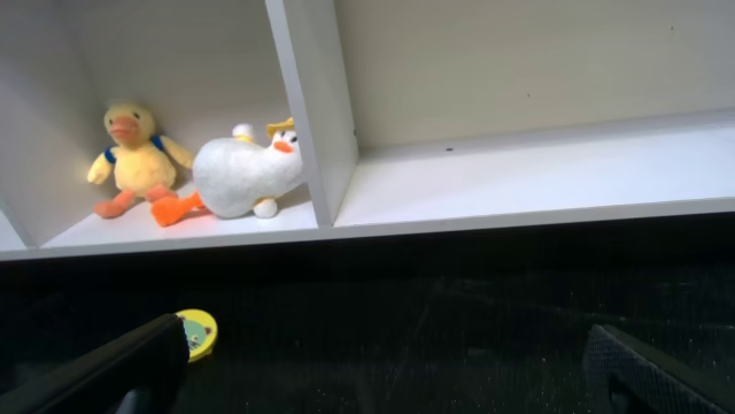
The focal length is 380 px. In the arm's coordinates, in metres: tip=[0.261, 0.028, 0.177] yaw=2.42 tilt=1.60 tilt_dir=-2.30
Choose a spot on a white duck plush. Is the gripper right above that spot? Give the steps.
White duck plush: pixel (246, 173)
Where the gripper would land: below the image
Offset right in the image: about -0.120 m
Offset up in the image: about 0.245 m
Image right, in the arm's axes = (cos(yaw), sin(yaw)) = (cos(2.42), sin(2.42)) = (-0.751, 0.661)
Image up, in the arm's axes = (-sin(yaw), cos(yaw)) = (-0.661, -0.751)
Move = offset right * image right + offset up * image up = -0.120 * (-0.751, 0.661) + 0.245 * (-0.661, -0.751) = (-0.072, -0.263) m
Target = tip + move = (0.261, 0.028) + (-0.072, -0.263) = (0.189, -0.235) m
Distance to move = sqrt((-0.072)^2 + (-0.263)^2) = 0.273 m
Lined up (within 0.02 m)? 0.273 >= 0.02, so no
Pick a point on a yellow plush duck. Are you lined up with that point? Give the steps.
Yellow plush duck: pixel (139, 159)
Where the gripper would land: below the image
Offset right in the image: about -0.270 m
Offset up in the image: about 0.328 m
Image right, in the arm's axes = (cos(yaw), sin(yaw)) = (cos(2.42), sin(2.42)) = (-0.751, 0.661)
Image up, in the arm's axes = (-sin(yaw), cos(yaw)) = (-0.661, -0.751)
Move = offset right * image right + offset up * image up = -0.270 * (-0.751, 0.661) + 0.328 * (-0.661, -0.751) = (-0.014, -0.425) m
Target = tip + move = (0.261, 0.028) + (-0.014, -0.425) = (0.247, -0.397) m
Distance to move = sqrt((-0.014)^2 + (-0.425)^2) = 0.425 m
Lined up (within 0.02 m)? 0.425 >= 0.02, so no
